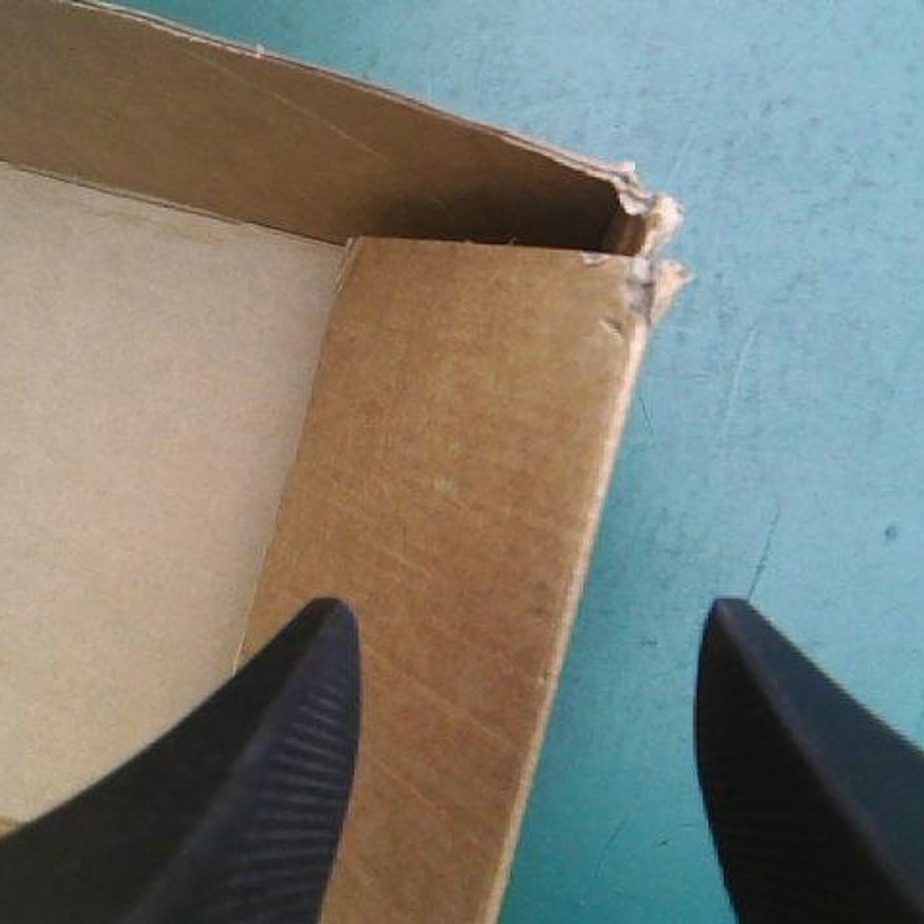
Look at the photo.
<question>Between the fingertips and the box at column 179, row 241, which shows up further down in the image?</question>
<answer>The fingertips are further down in the image.</answer>
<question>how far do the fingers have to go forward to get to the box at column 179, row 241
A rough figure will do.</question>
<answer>Counting only the direction the gripper points, the box at column 179, row 241 is ahead of the jaw tips by 0.16 m.</answer>
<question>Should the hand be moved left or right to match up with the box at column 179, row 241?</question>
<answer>The box at column 179, row 241 lies to the gripper's left.</answer>
